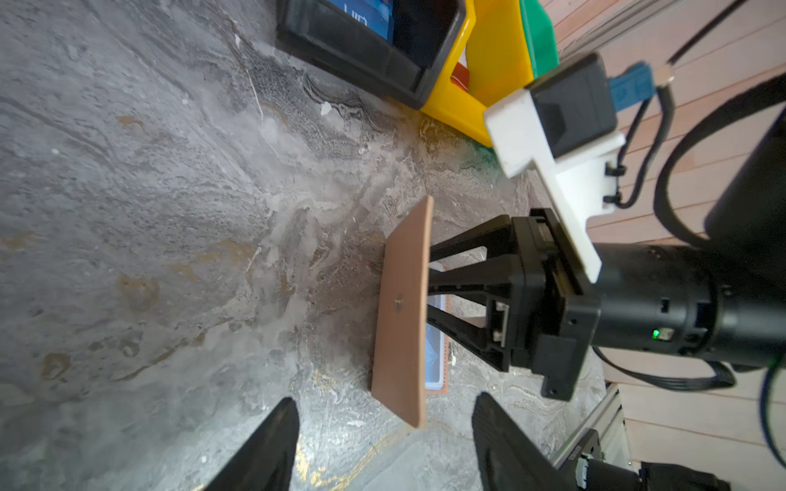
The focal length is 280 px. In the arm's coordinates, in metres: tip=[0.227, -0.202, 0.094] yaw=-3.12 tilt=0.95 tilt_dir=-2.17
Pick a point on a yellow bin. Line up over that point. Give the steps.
Yellow bin: pixel (492, 29)
Spot straight below the gripper: (287, 381)
Error right in the picture ~ 0.175 m
Error up in the picture ~ 0.325 m
Picture right, in the arm's axes = (cos(yaw), sin(yaw)) = (cos(-3.12), sin(-3.12)) = (-1.000, -0.022)
Picture up, in the arm's axes = (-sin(yaw), cos(yaw)) = (0.022, -1.000)
Move = error right * picture right + error up * picture up = 0.175 * (-1.000, -0.022) + 0.325 * (0.022, -1.000) = (-0.168, -0.329) m
Goal = tip + move = (0.227, -0.202) + (-0.168, -0.329) = (0.059, -0.531) m
Length of the move = sqrt((-0.168)**2 + (-0.329)**2) = 0.369 m
Lined up before the move (within 0.02 m)? 0.369 >= 0.02, so no
